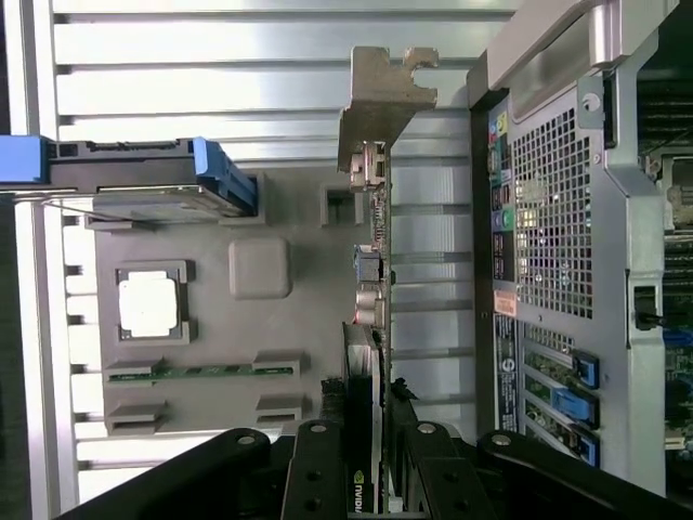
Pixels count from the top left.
[request] What distance separates the point at (243, 85) from the point at (549, 343) (inches)?
[reply] 11.8 inches.
[request] what depth is the point at (216, 218) at
[inches]
[reply] 12.0 inches.
[request] At what distance from the camera does the point at (402, 230) appear (inches)?
[reply] 13.9 inches.
[request] The point at (549, 343) — depth (inches)?
[reply] 10.6 inches.
